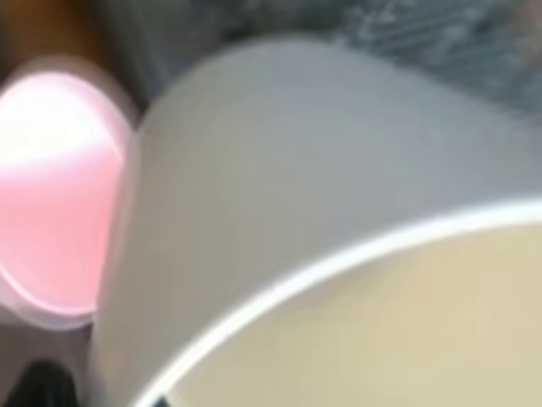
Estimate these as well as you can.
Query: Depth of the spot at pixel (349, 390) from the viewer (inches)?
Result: It's 6 in away.
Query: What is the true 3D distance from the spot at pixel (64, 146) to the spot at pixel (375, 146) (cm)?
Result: Just about 18 cm.
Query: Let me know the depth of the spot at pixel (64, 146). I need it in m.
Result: That's 0.26 m.
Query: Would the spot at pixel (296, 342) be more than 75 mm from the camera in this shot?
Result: Yes.
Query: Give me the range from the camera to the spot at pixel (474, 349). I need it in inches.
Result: 6 in, roughly.
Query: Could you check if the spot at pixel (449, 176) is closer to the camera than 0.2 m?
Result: Yes.
